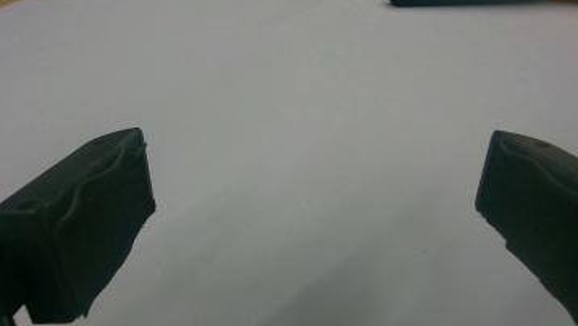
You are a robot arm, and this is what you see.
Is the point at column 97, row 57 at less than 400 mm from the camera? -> yes
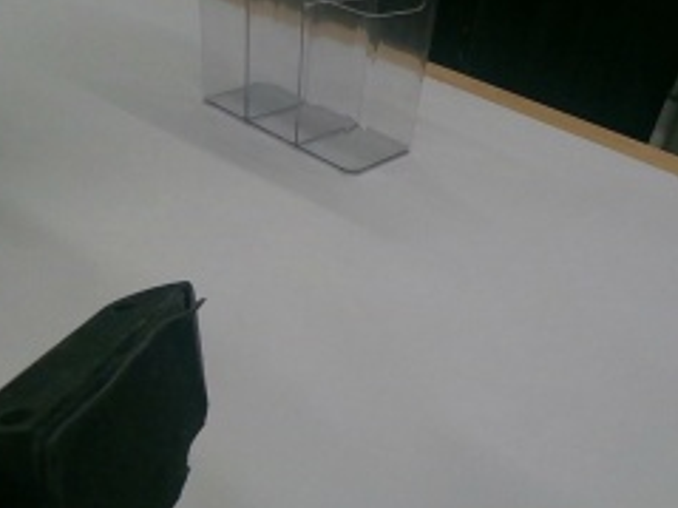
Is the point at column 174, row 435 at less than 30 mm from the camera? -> no
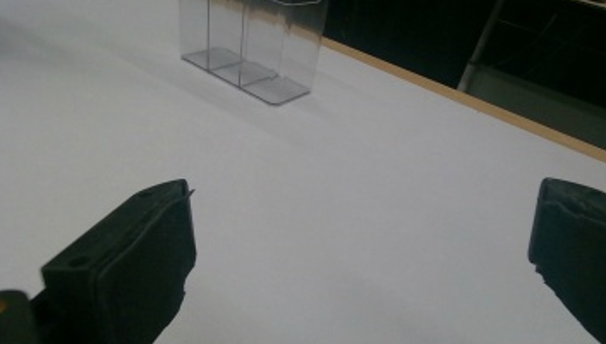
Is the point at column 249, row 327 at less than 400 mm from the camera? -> yes
